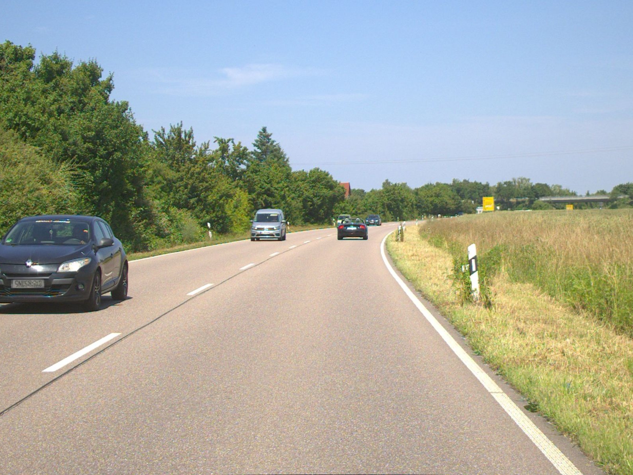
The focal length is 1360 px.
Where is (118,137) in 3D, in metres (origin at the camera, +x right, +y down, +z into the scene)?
(-7.90, -3.95, 54.29)

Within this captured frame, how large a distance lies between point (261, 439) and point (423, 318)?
1020 centimetres

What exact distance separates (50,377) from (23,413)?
2110 millimetres

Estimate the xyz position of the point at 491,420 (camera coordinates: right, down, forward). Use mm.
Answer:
(1283, 1337, 9933)

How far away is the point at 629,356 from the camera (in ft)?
46.6

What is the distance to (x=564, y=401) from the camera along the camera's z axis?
10116 mm

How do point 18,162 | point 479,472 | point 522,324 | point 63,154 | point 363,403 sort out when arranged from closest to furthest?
point 479,472 < point 363,403 < point 522,324 < point 18,162 < point 63,154

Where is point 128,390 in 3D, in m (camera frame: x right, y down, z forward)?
(-1.60, 1.30, 11.57)

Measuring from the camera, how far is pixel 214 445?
8.85m

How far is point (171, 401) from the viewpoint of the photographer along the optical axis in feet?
35.6

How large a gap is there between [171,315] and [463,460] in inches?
443

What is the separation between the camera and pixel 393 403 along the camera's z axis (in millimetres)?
10661

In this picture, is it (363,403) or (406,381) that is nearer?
(363,403)

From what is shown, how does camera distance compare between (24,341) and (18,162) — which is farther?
(18,162)

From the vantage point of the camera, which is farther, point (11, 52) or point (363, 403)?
point (11, 52)

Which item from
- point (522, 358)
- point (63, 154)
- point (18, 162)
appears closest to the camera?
point (522, 358)

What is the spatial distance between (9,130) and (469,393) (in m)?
37.7

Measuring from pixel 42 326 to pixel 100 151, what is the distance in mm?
36673

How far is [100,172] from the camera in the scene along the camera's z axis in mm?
53121

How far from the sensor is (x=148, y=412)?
10.3m

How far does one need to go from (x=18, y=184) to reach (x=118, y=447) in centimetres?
3599

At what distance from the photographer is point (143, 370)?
42.0ft

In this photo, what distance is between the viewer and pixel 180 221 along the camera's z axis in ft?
225
